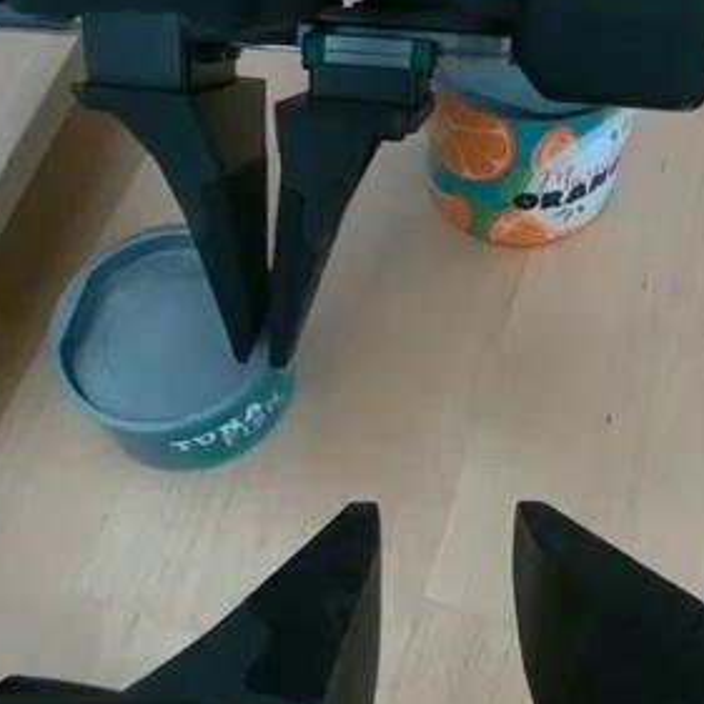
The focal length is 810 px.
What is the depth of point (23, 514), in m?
0.237
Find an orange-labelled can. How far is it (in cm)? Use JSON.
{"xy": [524, 159], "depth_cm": 22.6}
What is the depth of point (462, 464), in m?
0.235
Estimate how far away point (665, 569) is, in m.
0.219
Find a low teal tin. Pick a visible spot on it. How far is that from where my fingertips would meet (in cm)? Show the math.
Where the fingertips would meet: at (443, 533), depth ≈ 11.0 cm
Low teal tin: at (161, 372), depth ≈ 22.2 cm
Forward = object depth - fingertip depth = 22.2 - 11.0 = 11.2 cm
Right of the fingertips ≈ -6.7 cm
Down from the fingertips ≈ -2.5 cm
Straight-line distance = √(forward² + right² + down²) = √(11.2² + (-6.7)² + (-2.5)²) = 13.3 cm
